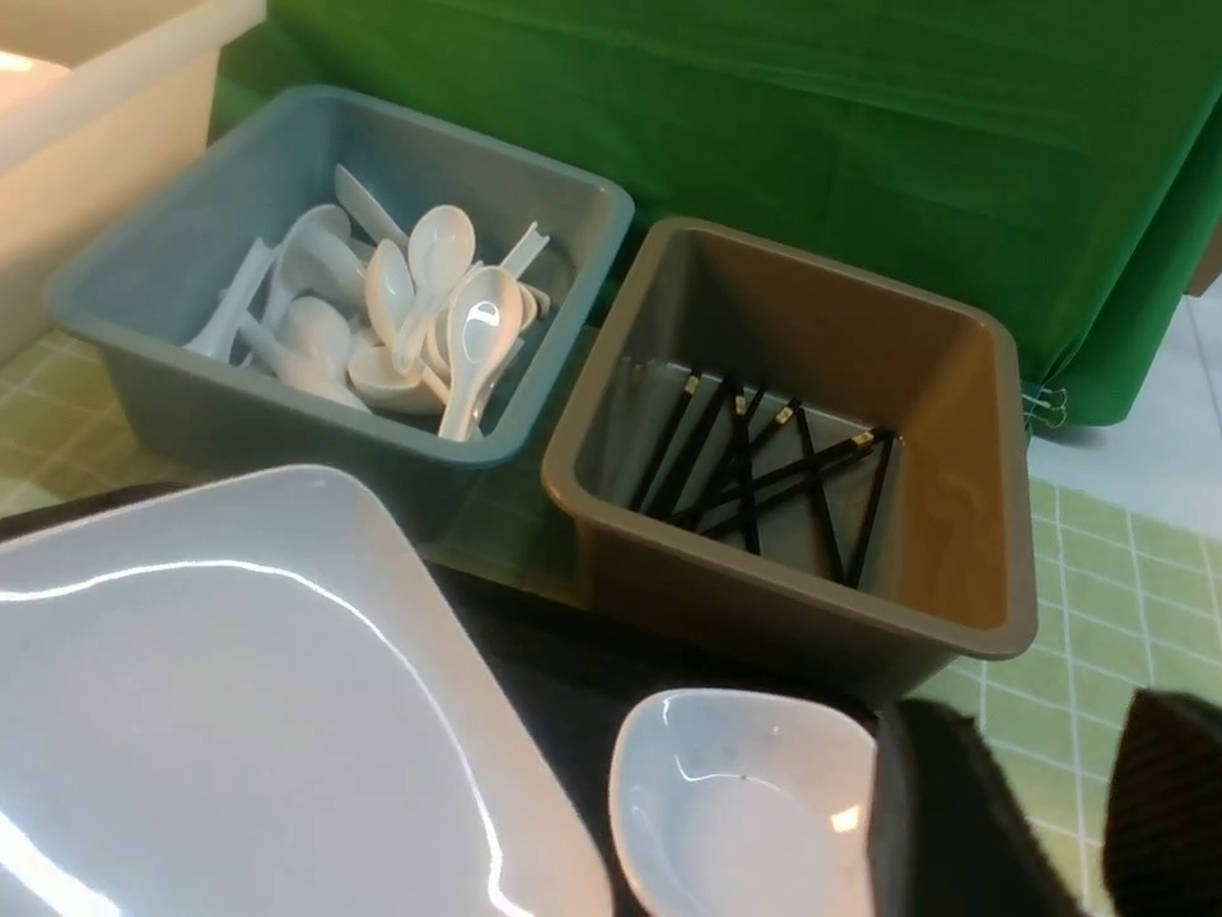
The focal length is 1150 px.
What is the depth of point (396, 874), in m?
0.39
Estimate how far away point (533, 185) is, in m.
0.70
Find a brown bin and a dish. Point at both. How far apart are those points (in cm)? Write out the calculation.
Brown bin: pixel (890, 358), depth: about 71.4 cm
Dish: pixel (744, 768), depth: about 50.0 cm
Gap in the image plane: about 23.0 cm
Depth gap = 71.4 - 50.0 = 21.4 cm
Straight-line distance = sqrt(gap in the image plane^2 + depth gap^2) = sqrt(23.0^2 + 21.4^2) = 31.4 cm
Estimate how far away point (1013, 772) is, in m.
0.56
